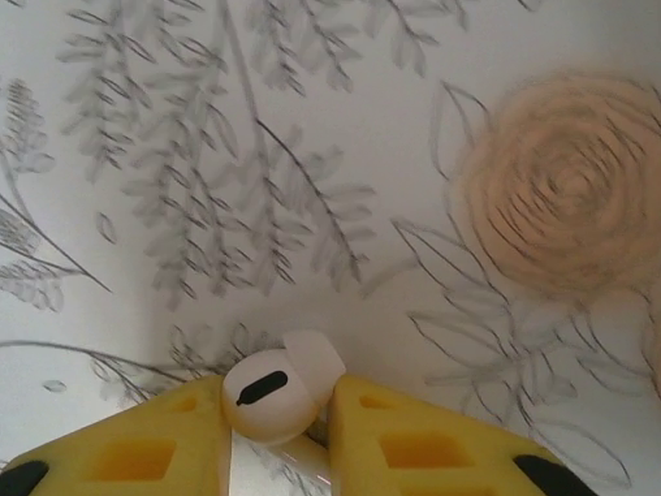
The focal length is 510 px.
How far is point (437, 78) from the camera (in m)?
0.09
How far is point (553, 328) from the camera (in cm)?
9.0
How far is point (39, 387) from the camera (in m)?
0.10
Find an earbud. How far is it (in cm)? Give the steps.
Position in the image: (277, 389)
Edges: (261, 351), (307, 427)
Span in the image = √((307 − 261)² + (427 − 351)²) = 89 px
Actual span ≈ 1.5 cm
Depth = focal length × actual span ÷ span in the image = 510 × 1.5 ÷ 89 = 8.6 cm
